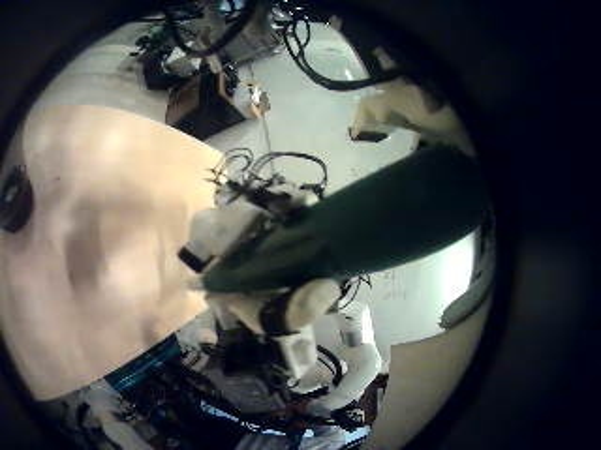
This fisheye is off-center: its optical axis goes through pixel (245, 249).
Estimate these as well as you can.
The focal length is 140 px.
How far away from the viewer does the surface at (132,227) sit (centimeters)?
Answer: Roughly 31.9 centimeters.
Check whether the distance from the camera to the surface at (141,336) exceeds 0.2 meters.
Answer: Yep.
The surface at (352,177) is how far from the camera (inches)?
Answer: It's 30.5 inches away.
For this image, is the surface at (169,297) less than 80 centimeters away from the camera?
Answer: Yep.
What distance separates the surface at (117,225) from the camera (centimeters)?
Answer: 28.1 centimeters or so.
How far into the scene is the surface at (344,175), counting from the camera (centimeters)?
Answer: Depth: 79.8 centimeters.
